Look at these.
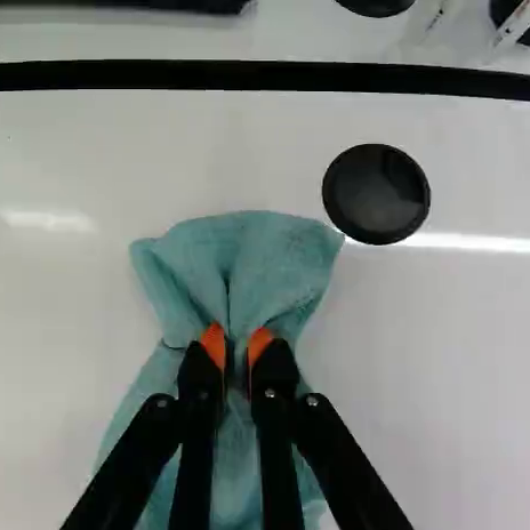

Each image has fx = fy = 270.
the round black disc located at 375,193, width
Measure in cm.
Approx. 9.1 cm.
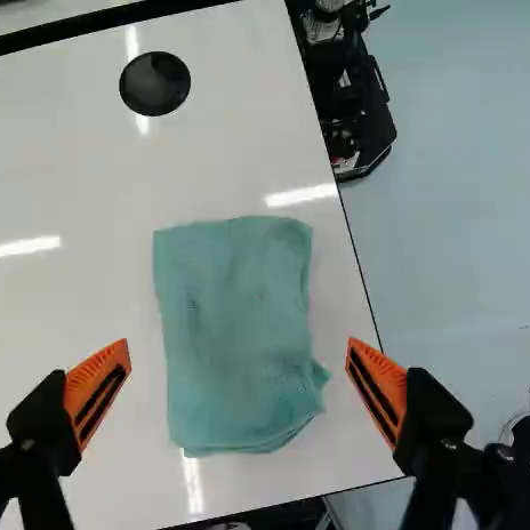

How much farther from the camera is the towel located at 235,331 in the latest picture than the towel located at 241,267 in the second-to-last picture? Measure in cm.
9.6 cm.
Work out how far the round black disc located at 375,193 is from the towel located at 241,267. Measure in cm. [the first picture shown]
Approx. 14.1 cm.
